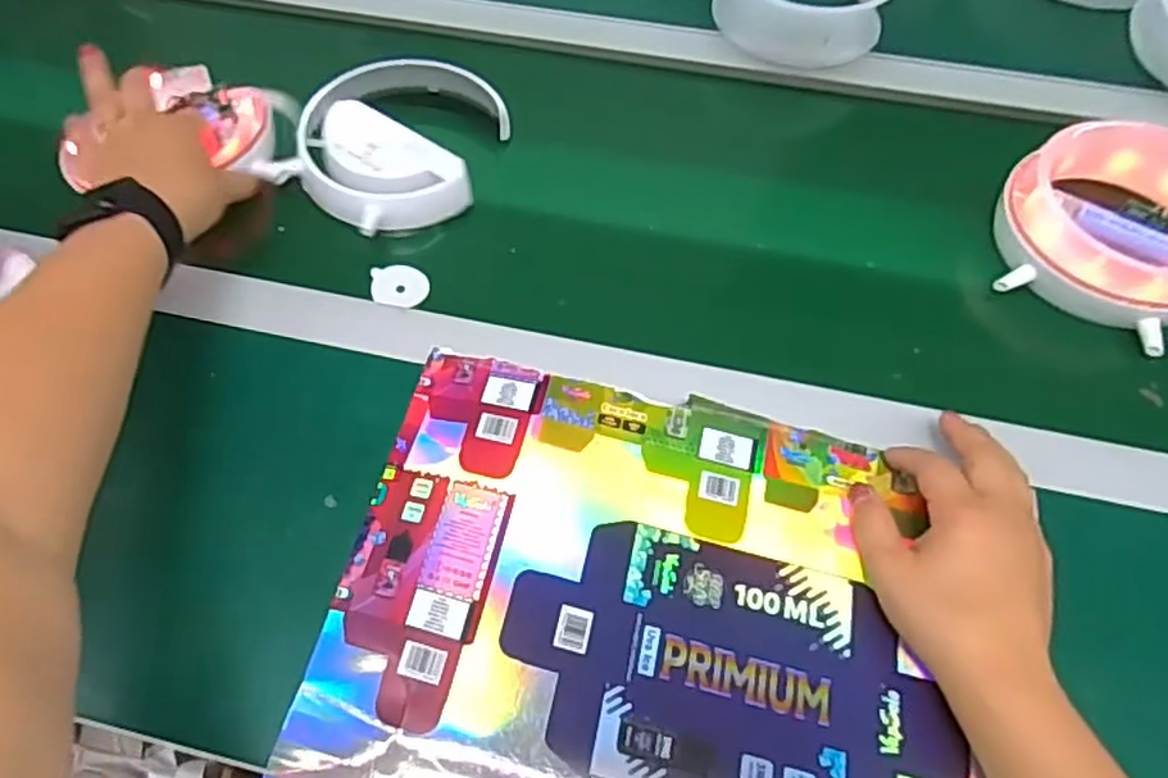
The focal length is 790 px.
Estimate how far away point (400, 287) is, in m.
0.55
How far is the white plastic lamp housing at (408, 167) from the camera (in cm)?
60.1
